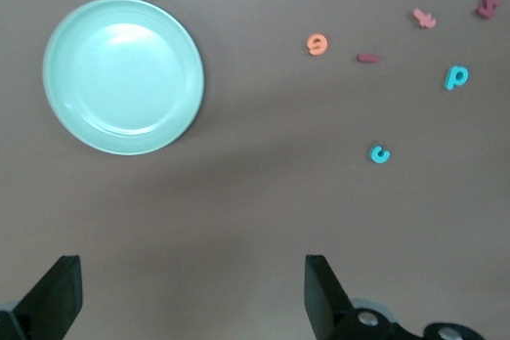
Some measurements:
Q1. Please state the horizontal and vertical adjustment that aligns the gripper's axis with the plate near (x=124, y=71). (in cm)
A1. Go 11.1 cm to the left and 9.6 cm up.

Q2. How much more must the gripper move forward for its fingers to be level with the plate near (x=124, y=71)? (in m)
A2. Close to 0.336 m.

